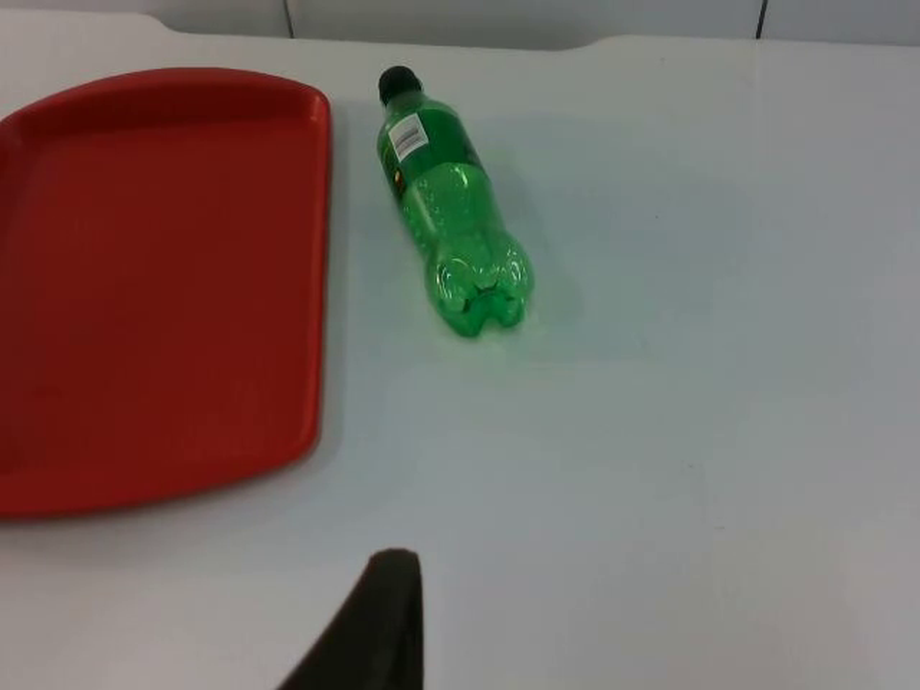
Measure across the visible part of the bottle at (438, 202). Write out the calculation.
Physical span: about 5.7 cm
Edge pixels: (404, 219), (488, 178)
Span in the image = sqrt((488 - 404)^2 + (219 - 178)^2) = 93 px
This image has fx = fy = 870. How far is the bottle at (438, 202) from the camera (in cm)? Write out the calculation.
Distance from the camera = focal length * physical span / span in the image = 870 * 5.7 / 93 = 53.3 cm
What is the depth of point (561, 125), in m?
0.65
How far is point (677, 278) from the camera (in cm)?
54.0
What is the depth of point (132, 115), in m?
0.67
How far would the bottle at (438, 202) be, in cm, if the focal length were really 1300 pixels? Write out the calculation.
Distance from the camera = focal length * physical span / span in the image = 1300 * 5.7 / 93 = 79.7 cm
